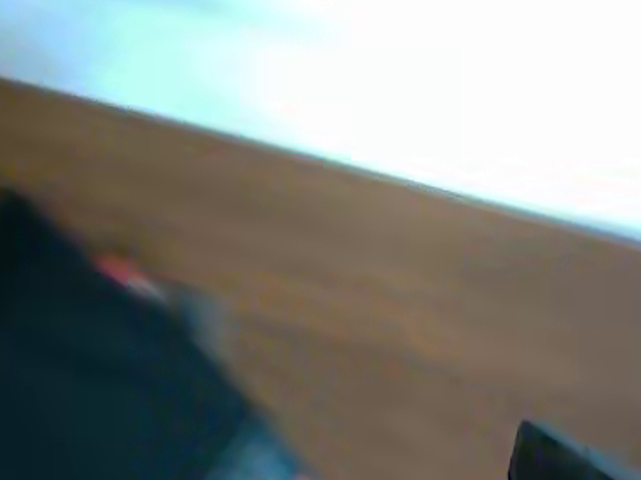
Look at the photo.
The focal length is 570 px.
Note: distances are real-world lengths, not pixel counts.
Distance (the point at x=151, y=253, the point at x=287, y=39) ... 7 inches.
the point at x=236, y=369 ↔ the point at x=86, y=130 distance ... 9 inches.
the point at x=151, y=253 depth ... 16 inches.
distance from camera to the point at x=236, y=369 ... 15 inches.
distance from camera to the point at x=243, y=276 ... 16 inches.
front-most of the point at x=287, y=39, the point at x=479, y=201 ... The point at x=287, y=39.
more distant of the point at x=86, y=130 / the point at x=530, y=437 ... The point at x=86, y=130.
